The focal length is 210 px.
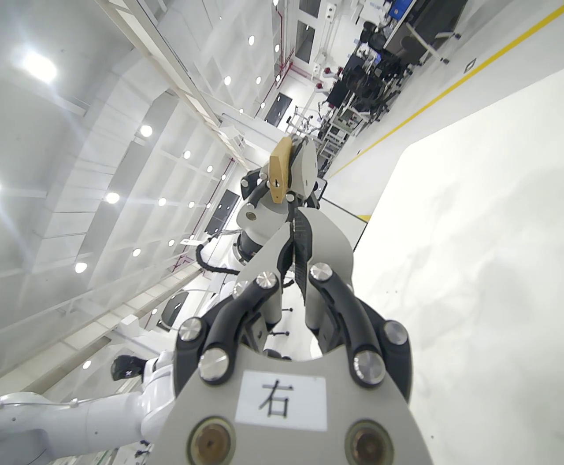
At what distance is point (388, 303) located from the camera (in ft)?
1.135

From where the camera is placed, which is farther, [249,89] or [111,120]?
[249,89]

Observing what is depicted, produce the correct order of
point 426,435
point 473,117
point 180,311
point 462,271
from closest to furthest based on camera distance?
point 426,435, point 462,271, point 473,117, point 180,311

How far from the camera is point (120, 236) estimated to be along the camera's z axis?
4.603 metres

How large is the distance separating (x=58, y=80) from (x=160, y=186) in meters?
2.753

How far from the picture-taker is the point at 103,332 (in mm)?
4087

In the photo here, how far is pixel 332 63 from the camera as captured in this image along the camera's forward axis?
20.115 feet

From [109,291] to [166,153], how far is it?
3534 mm

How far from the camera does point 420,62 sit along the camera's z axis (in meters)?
3.128

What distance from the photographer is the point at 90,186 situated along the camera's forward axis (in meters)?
3.622

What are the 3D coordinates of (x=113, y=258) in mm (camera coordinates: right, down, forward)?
(-3814, 891, 4614)

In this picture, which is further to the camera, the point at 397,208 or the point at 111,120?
the point at 111,120

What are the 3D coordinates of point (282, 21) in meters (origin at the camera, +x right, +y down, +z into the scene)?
(0.049, -5.854, 5.970)

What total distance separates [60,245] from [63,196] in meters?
0.906

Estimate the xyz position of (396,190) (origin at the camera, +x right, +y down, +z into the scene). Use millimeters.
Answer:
(275, -70, 498)

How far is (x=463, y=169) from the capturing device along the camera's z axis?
316 mm

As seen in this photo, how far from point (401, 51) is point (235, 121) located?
3.900m

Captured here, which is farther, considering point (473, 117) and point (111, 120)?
point (111, 120)

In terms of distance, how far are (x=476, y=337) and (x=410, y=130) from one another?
2.723 metres

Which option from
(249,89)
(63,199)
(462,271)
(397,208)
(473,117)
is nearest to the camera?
(462,271)

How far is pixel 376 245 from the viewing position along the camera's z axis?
18.51 inches

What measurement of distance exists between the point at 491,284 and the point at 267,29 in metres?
7.803

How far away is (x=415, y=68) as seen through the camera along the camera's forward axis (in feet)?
10.792
